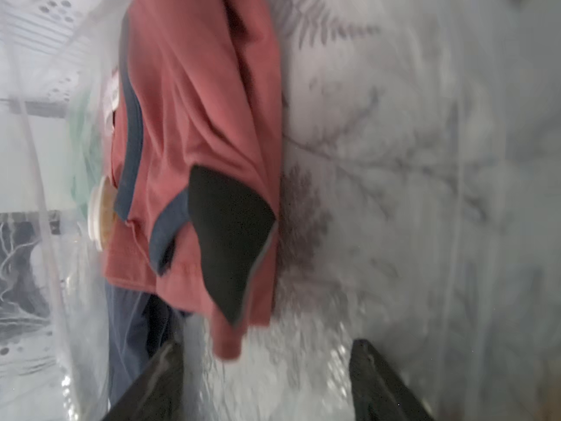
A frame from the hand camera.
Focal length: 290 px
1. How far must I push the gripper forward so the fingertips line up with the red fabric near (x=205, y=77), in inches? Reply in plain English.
Looking down the gripper's axis, the fingertips are behind the red fabric near (x=205, y=77) by 1.8 inches.
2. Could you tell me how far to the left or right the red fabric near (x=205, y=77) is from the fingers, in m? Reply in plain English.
Compared with the fingertips, the red fabric near (x=205, y=77) sits off to the side by 0.022 metres to the left.
